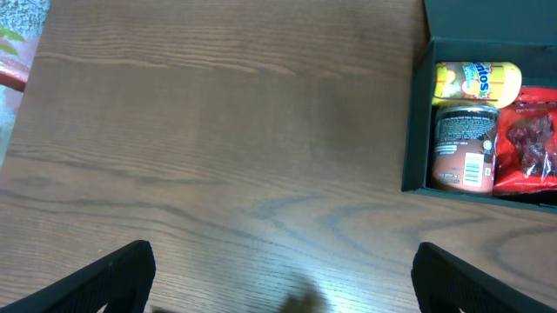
Projected onto the approach axis, the distance from the fingertips to the can at (463, 169) comes to 0.21m.
The lateral and vertical move bringing the gripper in line with the yellow bottle at (482, 83) is 0.24m to the right and 0.00m up.
Depth-wise, along the approach, the yellow bottle at (482, 83) lies in front of the fingers by 0.27m.
